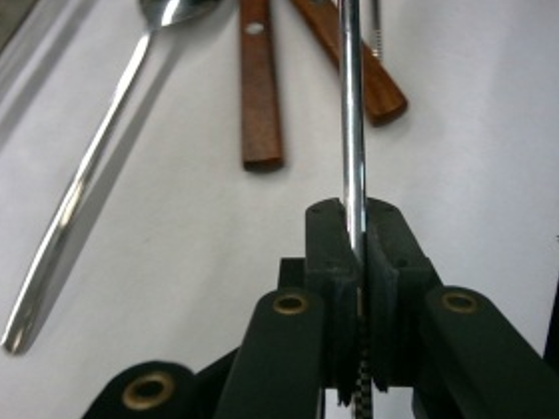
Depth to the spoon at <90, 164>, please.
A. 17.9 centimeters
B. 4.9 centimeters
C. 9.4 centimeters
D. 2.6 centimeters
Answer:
A
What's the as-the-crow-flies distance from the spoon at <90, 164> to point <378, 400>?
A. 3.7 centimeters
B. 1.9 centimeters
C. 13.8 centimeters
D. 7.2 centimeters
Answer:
C
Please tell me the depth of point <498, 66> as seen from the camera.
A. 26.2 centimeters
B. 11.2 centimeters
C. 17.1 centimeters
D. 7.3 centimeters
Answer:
C
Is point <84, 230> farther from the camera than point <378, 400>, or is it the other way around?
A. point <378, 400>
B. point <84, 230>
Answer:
B
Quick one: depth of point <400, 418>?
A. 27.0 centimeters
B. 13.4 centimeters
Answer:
B
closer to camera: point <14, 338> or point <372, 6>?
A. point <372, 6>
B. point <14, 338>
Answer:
B
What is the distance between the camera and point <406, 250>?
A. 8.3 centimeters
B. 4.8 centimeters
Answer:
A
